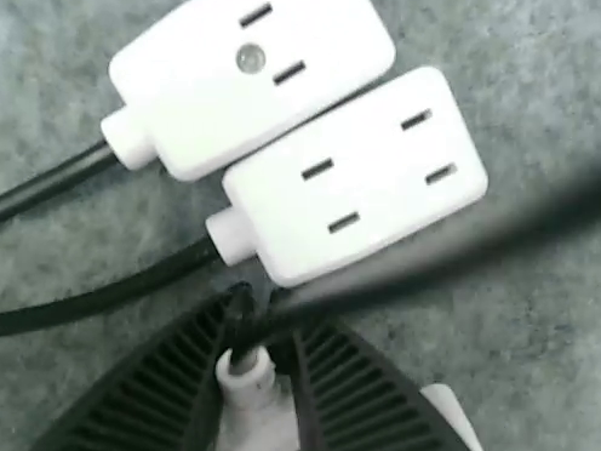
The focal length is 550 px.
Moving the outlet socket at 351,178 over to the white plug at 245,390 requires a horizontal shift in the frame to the left.
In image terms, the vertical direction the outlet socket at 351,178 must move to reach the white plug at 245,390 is down.
